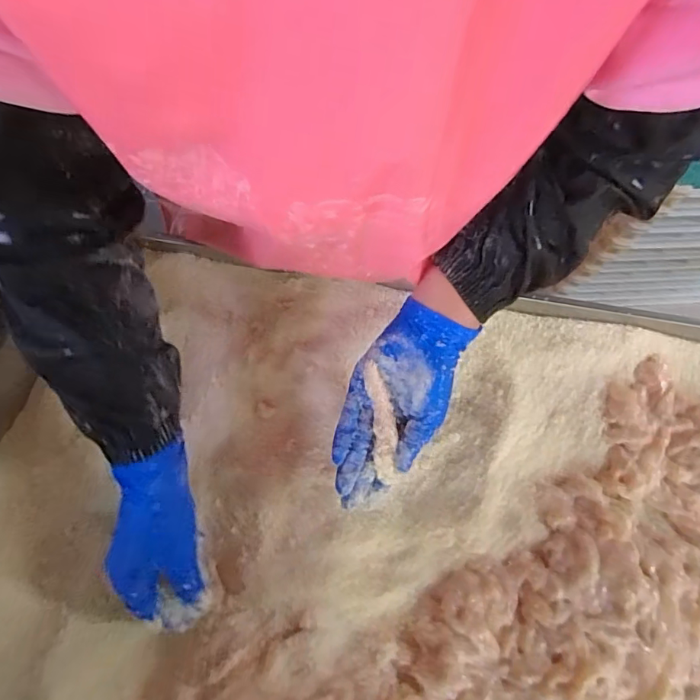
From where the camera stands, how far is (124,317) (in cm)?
35.4

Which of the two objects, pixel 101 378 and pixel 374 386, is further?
pixel 374 386

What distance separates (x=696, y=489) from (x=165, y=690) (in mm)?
522

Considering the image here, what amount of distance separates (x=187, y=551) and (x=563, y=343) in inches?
15.92

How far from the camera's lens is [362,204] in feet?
0.90

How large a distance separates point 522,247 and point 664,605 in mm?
331

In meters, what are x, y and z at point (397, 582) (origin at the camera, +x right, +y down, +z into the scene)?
(0.045, 0.211, 0.452)

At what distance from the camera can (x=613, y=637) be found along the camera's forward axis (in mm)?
401

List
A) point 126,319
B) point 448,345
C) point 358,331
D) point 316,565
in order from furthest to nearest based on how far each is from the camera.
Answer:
1. point 358,331
2. point 316,565
3. point 448,345
4. point 126,319

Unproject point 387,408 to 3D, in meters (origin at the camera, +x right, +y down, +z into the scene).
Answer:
(0.034, 0.048, 0.412)

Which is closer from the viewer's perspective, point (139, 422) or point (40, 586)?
point (139, 422)

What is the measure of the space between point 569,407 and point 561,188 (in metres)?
0.25

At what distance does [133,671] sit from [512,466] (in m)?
0.39

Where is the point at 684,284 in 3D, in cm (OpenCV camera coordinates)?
(82.2, -16.3, 112.2)

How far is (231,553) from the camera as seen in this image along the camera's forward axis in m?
0.47

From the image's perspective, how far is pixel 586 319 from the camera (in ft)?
1.64

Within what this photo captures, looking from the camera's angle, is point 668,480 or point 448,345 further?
point 668,480

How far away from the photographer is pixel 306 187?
0.857 feet

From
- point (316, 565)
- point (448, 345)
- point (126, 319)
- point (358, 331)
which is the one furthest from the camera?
point (358, 331)

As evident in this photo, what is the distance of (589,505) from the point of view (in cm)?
45.8

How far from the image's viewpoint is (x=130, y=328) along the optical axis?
1.171 feet

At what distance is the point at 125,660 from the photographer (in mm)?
453

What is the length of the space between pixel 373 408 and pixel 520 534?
18.8cm
